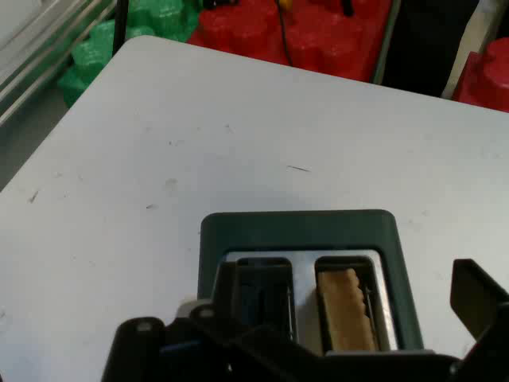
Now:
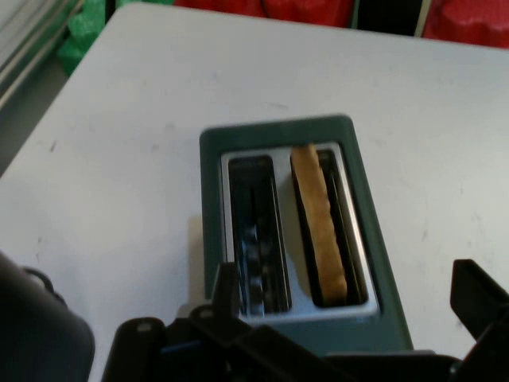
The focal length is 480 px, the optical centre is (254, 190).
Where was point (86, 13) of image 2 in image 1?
[93, 41]
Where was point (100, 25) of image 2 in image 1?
[107, 56]
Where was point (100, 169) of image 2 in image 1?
[85, 228]
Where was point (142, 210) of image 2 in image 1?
[128, 283]
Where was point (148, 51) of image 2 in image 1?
[155, 91]
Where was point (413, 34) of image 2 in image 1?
[443, 90]
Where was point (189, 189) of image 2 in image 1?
[186, 260]
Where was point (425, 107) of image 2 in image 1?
[465, 184]
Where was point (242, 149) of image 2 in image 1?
[255, 247]
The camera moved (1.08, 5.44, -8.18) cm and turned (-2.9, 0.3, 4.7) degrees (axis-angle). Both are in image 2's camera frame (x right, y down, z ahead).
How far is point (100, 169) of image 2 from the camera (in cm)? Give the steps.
In image 1: (85, 228)
Lens distortion: small
With the camera's turn undone = (85, 228) rotated by (2.9, -0.3, -4.7) degrees = (85, 217)
Disparity in y = 217 - 169 = 48 px
Pixels from centre = 217 - 190 = 27 px
Depth = (focal length * move down - pixels from centre * move ahead) / disparity = (480 * 5.44 - 27 * (-8.18)) / 48 = (2611.2 - (-220.86)) / 48 = 2832.06 / 48 = 59.0 cm
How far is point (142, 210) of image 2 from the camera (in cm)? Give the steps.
In image 1: (128, 283)
Lens distortion: small
With the camera's turn undone = (128, 283) rotated by (2.9, -0.3, -4.7) degrees = (133, 268)
Disparity in y = 268 - 210 = 58 px
Pixels from centre = 268 - 190 = 78 px
Depth = (focal length * move down - pixels from centre * move ahead) / disparity = (480 * 5.44 - 78 * (-8.18)) / 58 = (2611.2 - (-638.04)) / 58 = 3249.24 / 58 = 56.0 cm
